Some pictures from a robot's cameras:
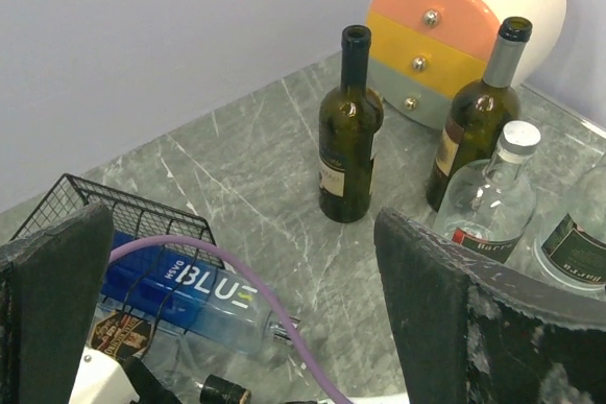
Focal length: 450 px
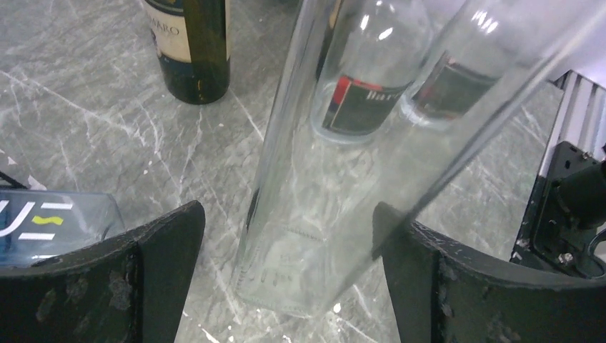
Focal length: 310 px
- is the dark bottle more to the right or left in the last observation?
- left
